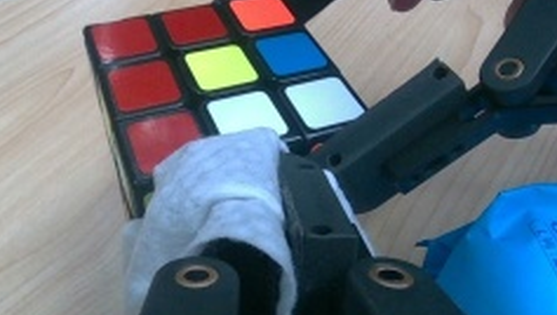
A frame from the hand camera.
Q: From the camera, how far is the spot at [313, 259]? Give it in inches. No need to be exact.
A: I'd estimate 3 inches.
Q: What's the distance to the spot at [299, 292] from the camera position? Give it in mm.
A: I'd say 75 millimetres.
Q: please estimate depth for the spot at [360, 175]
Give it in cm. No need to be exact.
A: About 11 centimetres from the camera.
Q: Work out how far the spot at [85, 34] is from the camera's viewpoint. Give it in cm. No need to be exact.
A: Approximately 13 centimetres.
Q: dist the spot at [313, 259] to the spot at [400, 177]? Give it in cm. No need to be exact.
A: Estimated: 4 centimetres.
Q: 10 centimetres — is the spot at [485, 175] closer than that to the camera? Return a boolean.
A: False
